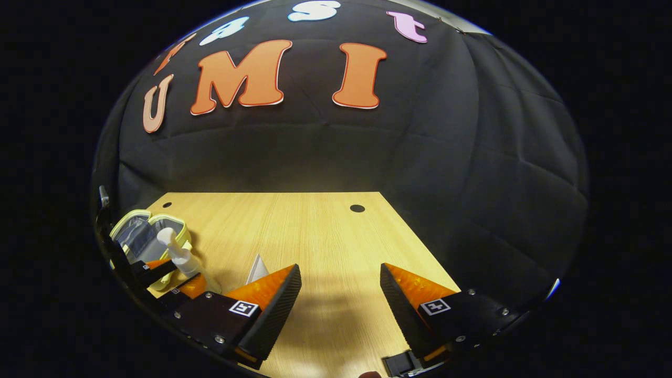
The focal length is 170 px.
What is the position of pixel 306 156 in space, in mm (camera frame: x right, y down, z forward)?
(-108, -150, 580)

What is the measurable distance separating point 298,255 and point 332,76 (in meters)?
0.598

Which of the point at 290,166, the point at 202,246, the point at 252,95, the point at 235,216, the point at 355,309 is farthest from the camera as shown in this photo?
the point at 290,166

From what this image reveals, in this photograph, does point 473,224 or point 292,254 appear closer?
point 292,254

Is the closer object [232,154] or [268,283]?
[268,283]

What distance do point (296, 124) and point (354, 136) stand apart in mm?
204

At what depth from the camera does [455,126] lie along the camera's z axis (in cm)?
48.1

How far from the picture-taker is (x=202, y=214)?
18.50 inches

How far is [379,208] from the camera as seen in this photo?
593 mm

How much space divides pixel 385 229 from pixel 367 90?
516mm

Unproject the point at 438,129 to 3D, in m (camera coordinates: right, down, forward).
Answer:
(0.404, -0.288, 0.535)

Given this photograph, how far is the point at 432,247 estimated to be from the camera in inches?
26.84

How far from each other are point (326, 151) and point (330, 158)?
3.3 cm

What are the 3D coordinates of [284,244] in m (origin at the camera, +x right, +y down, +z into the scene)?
(-0.134, 0.147, 0.399)

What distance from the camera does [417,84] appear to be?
45.9 centimetres

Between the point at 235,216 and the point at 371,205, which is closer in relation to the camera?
the point at 235,216

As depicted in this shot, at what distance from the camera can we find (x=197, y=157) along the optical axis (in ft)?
1.598

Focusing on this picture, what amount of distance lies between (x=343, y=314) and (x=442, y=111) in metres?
0.786

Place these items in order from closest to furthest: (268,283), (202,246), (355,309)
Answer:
(268,283)
(355,309)
(202,246)

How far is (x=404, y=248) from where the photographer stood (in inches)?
15.63

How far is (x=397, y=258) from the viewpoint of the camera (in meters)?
0.365

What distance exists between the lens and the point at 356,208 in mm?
589

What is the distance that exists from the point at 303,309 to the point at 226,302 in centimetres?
24.0
